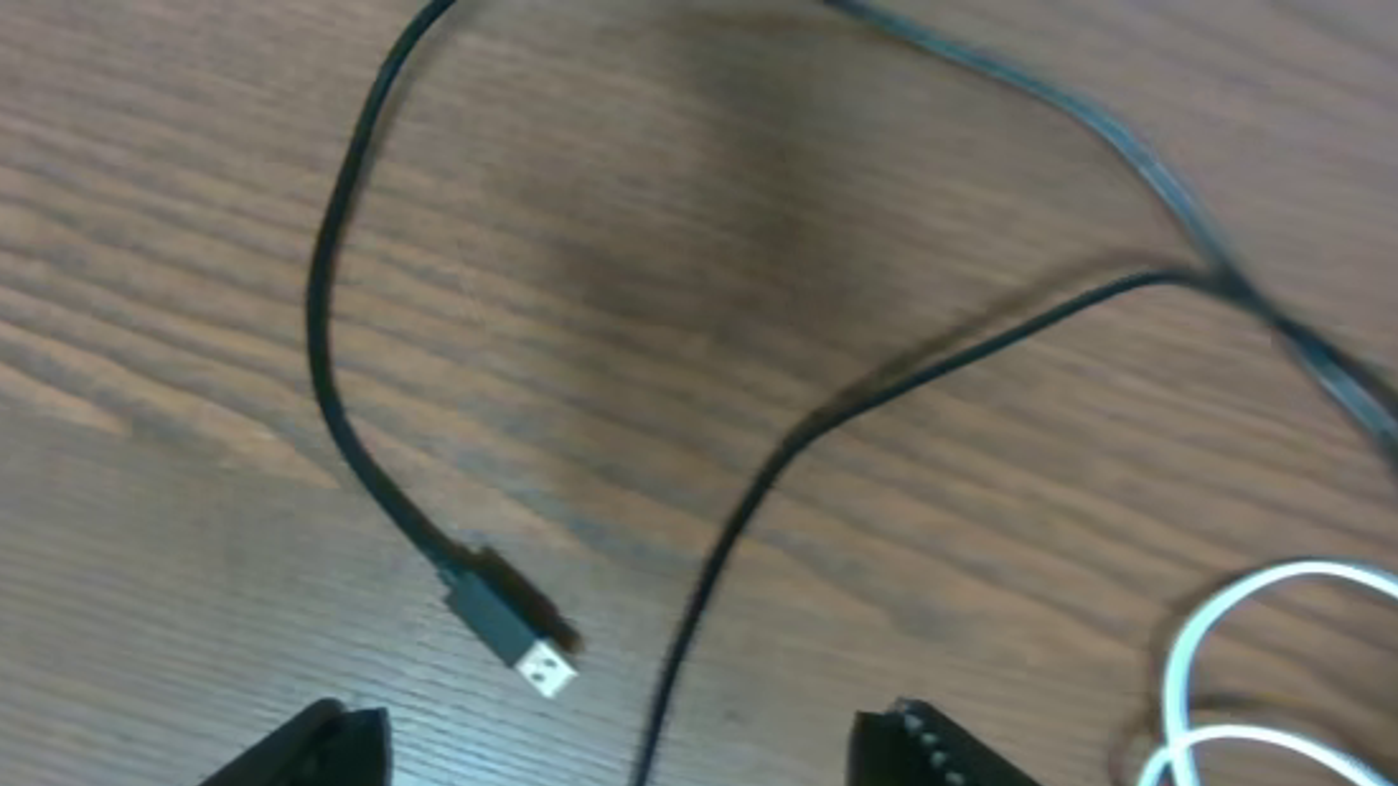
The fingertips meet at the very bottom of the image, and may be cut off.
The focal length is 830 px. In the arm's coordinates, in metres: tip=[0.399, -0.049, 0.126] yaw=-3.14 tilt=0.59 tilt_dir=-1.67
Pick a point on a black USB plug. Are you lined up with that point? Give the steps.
Black USB plug: at (509, 614)
Spot straight below the gripper: (587, 643)
Gap right in the image ≈ -0.022 m
Gap up in the image ≈ 0.008 m
Image right, in the arm's axes = (cos(yaw), sin(yaw)) = (cos(-3.14), sin(-3.14)) = (-1.000, -0.002)
Image up, in the arm's axes = (-sin(yaw), cos(yaw)) = (0.002, -1.000)
Move = gap right × image right + gap up × image up = -0.022 × (-1.000, -0.002) + 0.008 × (0.002, -1.000) = (0.022, -0.008) m
Target = tip + move = (0.399, -0.049) + (0.022, -0.008) = (0.421, -0.057) m
Distance to move = √(0.022² + (-0.008)²) = 0.023 m
Lined up (within 0.02 m)? 0.023 ≥ 0.02, so no
